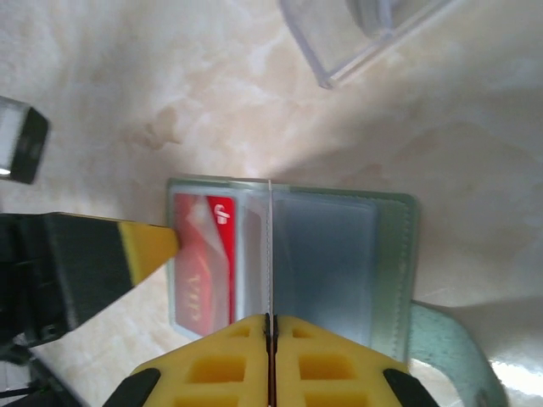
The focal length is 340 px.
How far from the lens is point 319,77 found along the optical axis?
147mm

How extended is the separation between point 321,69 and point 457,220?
84 mm

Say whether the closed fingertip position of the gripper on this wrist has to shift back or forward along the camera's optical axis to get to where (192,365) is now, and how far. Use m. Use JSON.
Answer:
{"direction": "back", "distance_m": 0.027}

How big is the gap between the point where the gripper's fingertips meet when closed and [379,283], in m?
0.055

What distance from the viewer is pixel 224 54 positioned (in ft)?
0.607

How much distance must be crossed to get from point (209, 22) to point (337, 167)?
4.68 inches

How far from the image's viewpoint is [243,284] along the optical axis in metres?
0.177

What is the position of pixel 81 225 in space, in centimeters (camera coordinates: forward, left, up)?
(16.6, 9.6, -0.9)

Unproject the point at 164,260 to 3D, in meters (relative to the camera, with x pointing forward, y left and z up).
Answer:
(0.197, 0.063, -0.032)

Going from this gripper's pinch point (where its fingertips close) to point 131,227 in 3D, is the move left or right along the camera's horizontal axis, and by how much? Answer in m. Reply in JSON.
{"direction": "left", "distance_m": 0.076}

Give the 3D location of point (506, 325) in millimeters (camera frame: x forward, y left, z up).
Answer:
(109, -77, -39)

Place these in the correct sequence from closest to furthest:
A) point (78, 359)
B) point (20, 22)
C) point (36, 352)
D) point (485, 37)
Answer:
point (485, 37), point (78, 359), point (20, 22), point (36, 352)

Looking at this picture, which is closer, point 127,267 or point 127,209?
point 127,267

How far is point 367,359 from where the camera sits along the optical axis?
2.59 inches

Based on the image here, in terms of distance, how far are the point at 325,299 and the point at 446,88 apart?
3.71 inches

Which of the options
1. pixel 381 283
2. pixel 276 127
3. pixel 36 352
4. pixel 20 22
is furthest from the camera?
pixel 36 352

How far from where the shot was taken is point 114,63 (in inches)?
10.57

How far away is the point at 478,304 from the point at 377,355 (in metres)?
0.068

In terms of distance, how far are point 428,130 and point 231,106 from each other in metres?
0.106

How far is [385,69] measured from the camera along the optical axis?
0.421 ft

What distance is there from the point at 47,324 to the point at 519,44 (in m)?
0.227

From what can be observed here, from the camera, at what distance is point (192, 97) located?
206 millimetres

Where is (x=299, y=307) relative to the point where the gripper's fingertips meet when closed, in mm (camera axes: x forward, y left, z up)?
(60, -12, -11)

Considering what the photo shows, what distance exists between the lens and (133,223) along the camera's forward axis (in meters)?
0.182

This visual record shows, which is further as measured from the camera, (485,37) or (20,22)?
(20,22)

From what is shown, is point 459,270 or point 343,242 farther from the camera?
point 343,242

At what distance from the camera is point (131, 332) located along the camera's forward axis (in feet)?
0.935
